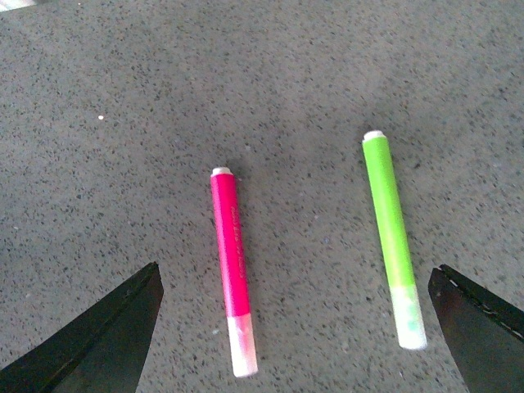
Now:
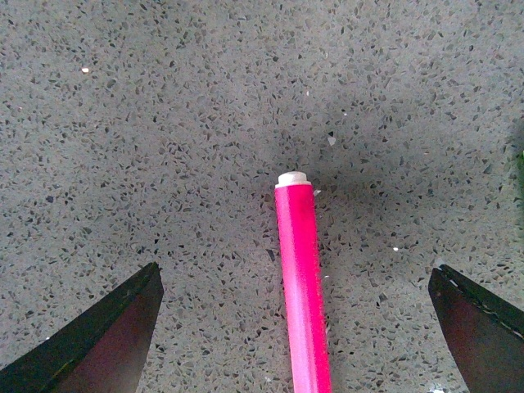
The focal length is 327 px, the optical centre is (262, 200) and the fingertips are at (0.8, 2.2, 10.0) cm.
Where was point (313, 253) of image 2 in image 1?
[235, 238]
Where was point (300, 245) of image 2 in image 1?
[226, 228]
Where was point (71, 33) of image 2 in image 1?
[93, 96]
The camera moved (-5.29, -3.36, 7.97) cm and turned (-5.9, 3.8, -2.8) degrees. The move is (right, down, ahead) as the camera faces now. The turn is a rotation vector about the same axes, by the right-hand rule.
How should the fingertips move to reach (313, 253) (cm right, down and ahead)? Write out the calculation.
Same point in image 1: (235, 238)
Lens distortion: small
Without the rotation = (235, 238) rotated by (5.9, -3.8, 2.8) degrees = (212, 202)
Shift in x = 212 - 313 = -101 px
Pixels from centre = 212 - 262 = -50 px
Depth = (focal length * move right - pixels from centre * move ahead) / shift = (327 * (-5.29) - (-50) * 7.97) / (-101) = (-1729.83 - (-398.5)) / (-101) = -1331.33 / (-101) = 13.2 cm
Right of the camera = (x - centre x) * depth / focal length = (313 - 262) * 13.2 / 327 = 2.1 cm
Down from the camera = (y - centre y) * depth / focal length = (253 - 200) * 13.2 / 327 = 2.1 cm
Offset = (right, down, depth) - fingertips = (2.1, 2.1, 13.2) - (0.8, 2.2, 10.0) = (1.3, -0.1, 3.2) cm
Between the fingers? no
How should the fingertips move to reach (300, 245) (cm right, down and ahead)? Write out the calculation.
Same point in image 1: (226, 228)
Lens distortion: small
Without the rotation = (226, 228) rotated by (5.9, -3.8, 2.8) degrees = (203, 192)
Shift in x = 203 - 300 = -97 px
Pixels from centre = 203 - 262 = -59 px
Depth = (focal length * move right - pixels from centre * move ahead) / shift = (327 * (-5.29) - (-59) * 7.97) / (-97) = (-1729.83 - (-470.23)) / (-97) = -1259.6 / (-97) = 13.0 cm
Right of the camera = (x - centre x) * depth / focal length = (300 - 262) * 13.0 / 327 = 1.5 cm
Down from the camera = (y - centre y) * depth / focal length = (245 - 200) * 13.0 / 327 = 1.8 cm
Offset = (right, down, depth) - fingertips = (1.5, 1.8, 13.0) - (0.8, 2.2, 10.0) = (0.7, -0.4, 3.0) cm
Between the fingers? no
